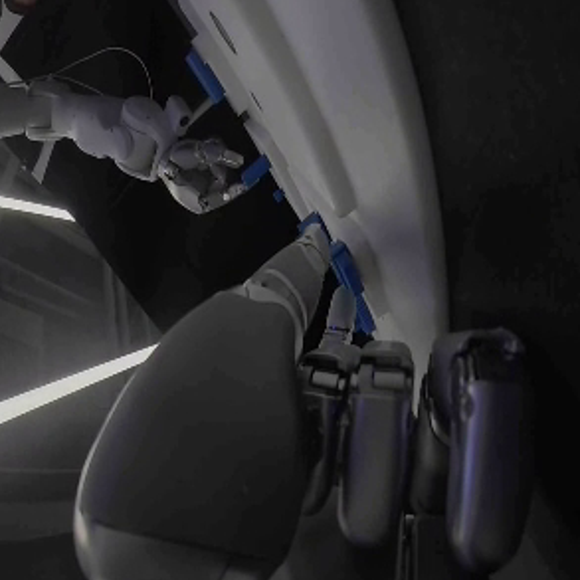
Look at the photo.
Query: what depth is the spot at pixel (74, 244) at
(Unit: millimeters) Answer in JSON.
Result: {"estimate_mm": 2231}
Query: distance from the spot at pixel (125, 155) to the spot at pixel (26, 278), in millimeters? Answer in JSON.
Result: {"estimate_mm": 2537}
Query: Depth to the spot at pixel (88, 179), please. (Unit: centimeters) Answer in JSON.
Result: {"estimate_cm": 102.6}
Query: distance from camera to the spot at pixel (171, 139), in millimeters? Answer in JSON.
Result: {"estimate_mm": 371}
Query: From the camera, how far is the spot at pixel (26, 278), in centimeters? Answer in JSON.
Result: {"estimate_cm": 172.9}
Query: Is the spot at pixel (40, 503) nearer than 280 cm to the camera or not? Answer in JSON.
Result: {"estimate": true}
